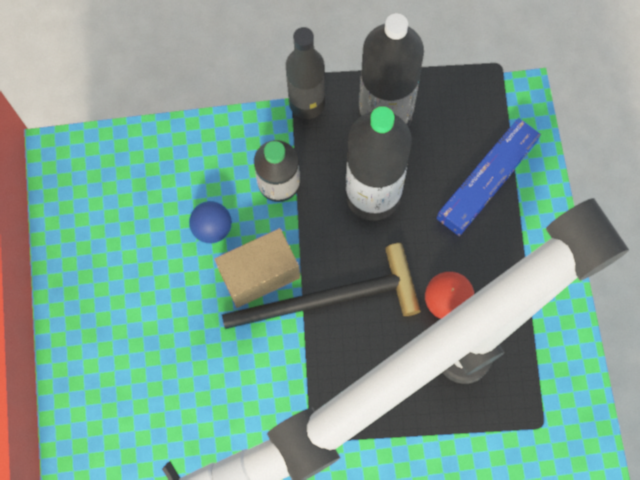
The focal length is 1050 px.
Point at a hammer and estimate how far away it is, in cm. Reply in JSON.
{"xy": [337, 295], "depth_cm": 160.2}
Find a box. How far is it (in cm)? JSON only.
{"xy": [488, 176], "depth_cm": 164.2}
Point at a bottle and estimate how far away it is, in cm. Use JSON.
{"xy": [277, 170], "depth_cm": 156.8}
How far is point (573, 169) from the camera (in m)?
2.328
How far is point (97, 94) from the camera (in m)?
2.391
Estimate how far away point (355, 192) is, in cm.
157.1
